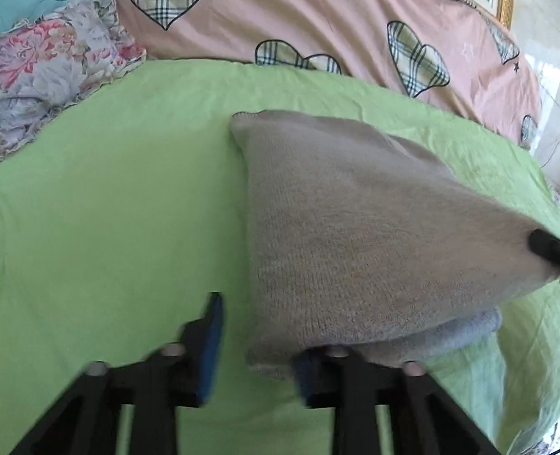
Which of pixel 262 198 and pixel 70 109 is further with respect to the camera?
pixel 70 109

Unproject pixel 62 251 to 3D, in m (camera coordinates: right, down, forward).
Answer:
(-0.168, 0.018, 0.151)

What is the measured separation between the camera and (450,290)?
100mm

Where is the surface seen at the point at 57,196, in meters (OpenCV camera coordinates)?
(-0.218, -0.033, 0.189)

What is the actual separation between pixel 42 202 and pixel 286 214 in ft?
0.785

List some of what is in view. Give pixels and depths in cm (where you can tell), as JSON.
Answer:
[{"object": "floral pillow", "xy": [35, 76]}, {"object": "green sheet", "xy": [90, 224], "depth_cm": 17.6}]

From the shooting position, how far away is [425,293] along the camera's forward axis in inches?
3.95

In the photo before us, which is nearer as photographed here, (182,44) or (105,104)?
(105,104)

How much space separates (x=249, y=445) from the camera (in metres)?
0.099

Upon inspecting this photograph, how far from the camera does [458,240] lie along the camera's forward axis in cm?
12.3

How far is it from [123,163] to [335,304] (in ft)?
0.840

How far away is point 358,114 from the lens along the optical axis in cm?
43.1

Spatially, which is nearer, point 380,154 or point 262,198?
point 262,198

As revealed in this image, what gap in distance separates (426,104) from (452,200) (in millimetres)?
553

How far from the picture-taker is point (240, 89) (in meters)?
0.404

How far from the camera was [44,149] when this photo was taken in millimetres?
236

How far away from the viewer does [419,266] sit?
0.366 ft

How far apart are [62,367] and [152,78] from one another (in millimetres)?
488
